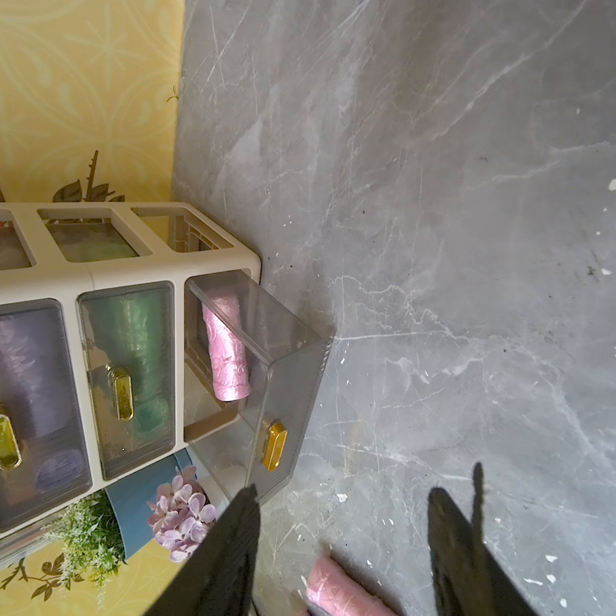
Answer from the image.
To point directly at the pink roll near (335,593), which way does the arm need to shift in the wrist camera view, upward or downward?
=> Down
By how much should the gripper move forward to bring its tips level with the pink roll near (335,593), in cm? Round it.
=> 12 cm
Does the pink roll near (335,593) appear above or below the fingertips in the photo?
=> Below
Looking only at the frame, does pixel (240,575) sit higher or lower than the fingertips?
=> Lower
